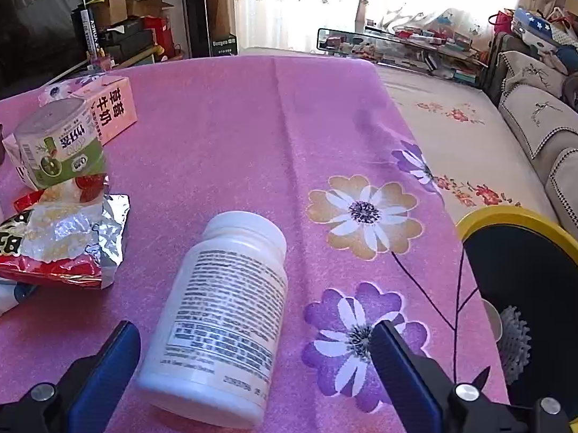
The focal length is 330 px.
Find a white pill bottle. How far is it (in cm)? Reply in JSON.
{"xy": [209, 358], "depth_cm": 9.9}
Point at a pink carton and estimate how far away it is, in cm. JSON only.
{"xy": [108, 96], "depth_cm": 24.6}
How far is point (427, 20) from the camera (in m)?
1.86
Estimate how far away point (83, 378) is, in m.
0.07
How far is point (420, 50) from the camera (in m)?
1.84
